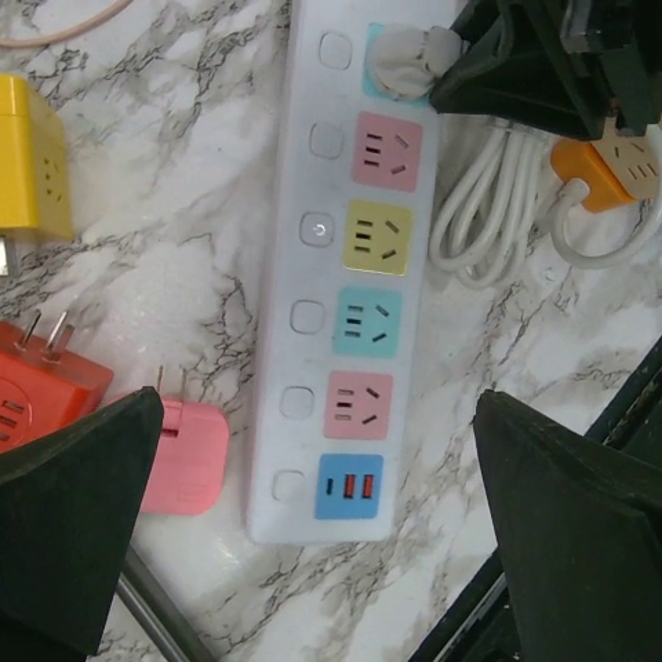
Assuming camera axes x right, y up, z backward, what's the position vector of the white plug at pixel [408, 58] with respect to the gripper fingertips, in inches?
Answer:
(1.4, 5.6, -3.5)
what's the x/y/z offset of the socket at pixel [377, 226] from the fingertips in inches? camera axes: x right, y up, z backward
Answer:
(0.9, 2.9, -4.5)
